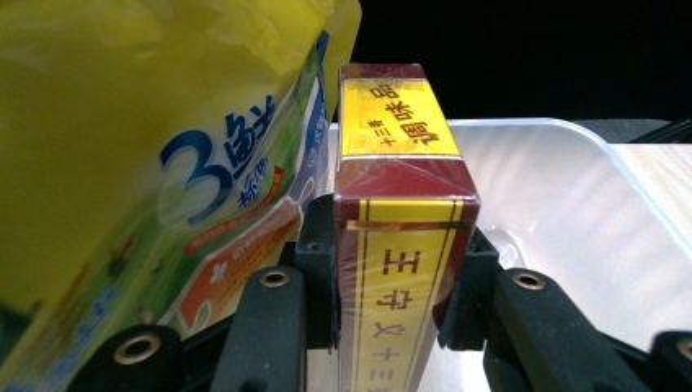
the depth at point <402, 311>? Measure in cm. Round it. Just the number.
8
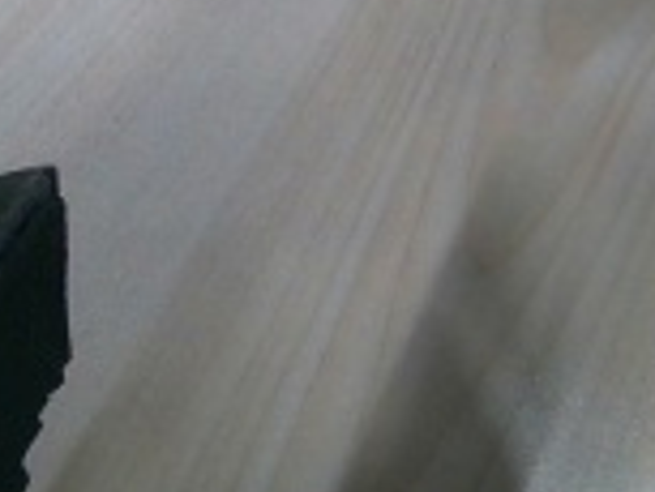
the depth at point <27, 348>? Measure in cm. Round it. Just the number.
8
